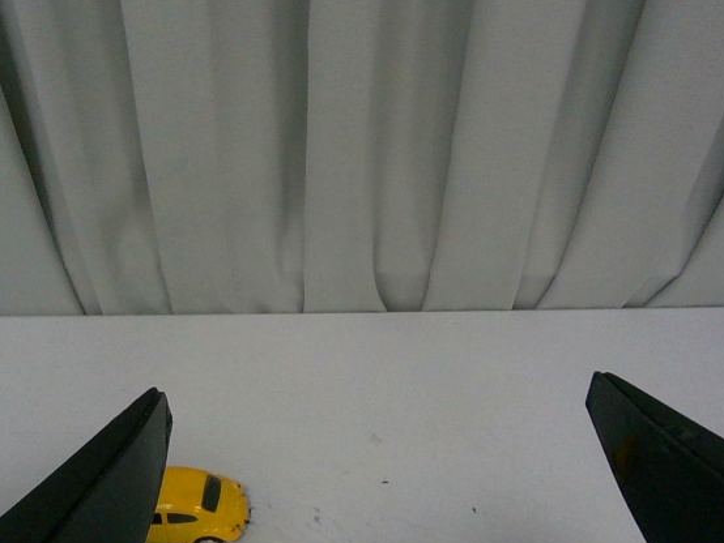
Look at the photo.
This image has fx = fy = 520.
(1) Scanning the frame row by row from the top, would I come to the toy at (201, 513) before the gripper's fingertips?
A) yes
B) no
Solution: B) no
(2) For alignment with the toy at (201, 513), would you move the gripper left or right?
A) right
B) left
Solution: B) left
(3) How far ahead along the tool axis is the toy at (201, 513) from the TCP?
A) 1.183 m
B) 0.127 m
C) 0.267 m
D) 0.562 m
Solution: B) 0.127 m
